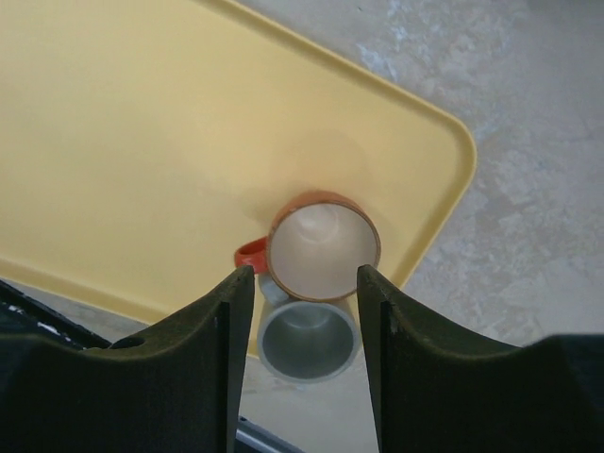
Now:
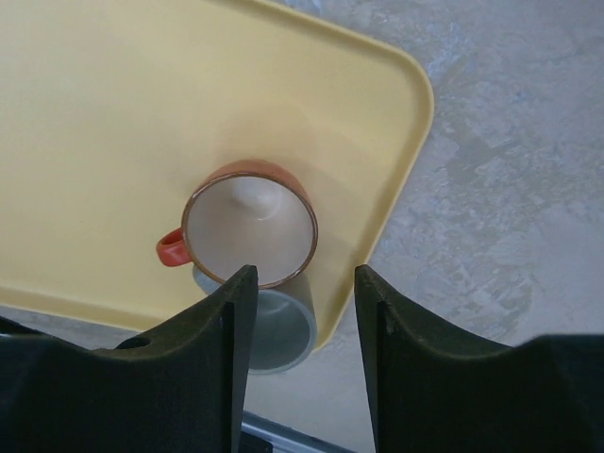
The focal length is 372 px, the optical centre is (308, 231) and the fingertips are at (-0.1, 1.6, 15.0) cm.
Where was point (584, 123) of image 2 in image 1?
[589, 192]
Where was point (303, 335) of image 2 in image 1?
[346, 347]
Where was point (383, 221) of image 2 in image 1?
[420, 256]
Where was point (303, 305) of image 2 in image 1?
[353, 319]
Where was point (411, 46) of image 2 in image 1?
[462, 116]
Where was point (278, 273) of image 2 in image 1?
[337, 289]
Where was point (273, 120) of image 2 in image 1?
[340, 159]
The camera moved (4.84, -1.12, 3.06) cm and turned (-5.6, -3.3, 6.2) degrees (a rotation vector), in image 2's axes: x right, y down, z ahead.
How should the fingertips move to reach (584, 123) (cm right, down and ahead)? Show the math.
Match in image 1: (589, 192)
Lens distortion: small
Corrected for the turn = (589, 192) rotated by (5.6, 3.3, -6.2) degrees = (622, 118)
Shift in x = 622 - 584 = 38 px
Pixels from centre = 622 - 308 = 314 px
Depth = (focal length × move right - pixels from centre × move ahead) / shift = (372 × 4.84 - 314 × 3.06) / 38 = (1800.48 - 960.84) / 38 = 839.64 / 38 = 22.1 cm
Right of the camera ≈ 16.7 cm
Down from the camera ≈ -6.5 cm
Offset = (right, down, depth) - fingertips = (16.7, -6.5, 22.1) - (-0.1, 1.6, 15.0) = (16.8, -8.1, 7.1) cm
If I closed now, would that point be between the fingertips? no
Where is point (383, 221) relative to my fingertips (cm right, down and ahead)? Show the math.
Match in image 1: (420, 256)
Lens distortion: small
Corrected for the turn = (420, 256) rotated by (5.6, 3.3, -6.2) degrees = (444, 206)
Shift in x = 444 - 383 = 61 px
Pixels from centre = 444 - 308 = 136 px
Depth = (focal length × move right - pixels from centre × move ahead) / shift = (372 × 4.84 - 136 × 3.06) / 61 = (1800.48 - 416.16) / 61 = 1384.32 / 61 = 22.7 cm
Right of the camera = (x - centre x) × depth / focal length = (383 - 308) × 22.7 / 372 = 4.6 cm
Down from the camera = (y - centre y) × depth / focal length = (221 - 231) × 22.7 / 372 = -0.6 cm
Offset = (right, down, depth) - fingertips = (4.6, -0.6, 22.7) - (-0.1, 1.6, 15.0) = (4.7, -2.2, 7.7) cm
If I closed now, would that point be between the fingertips? no
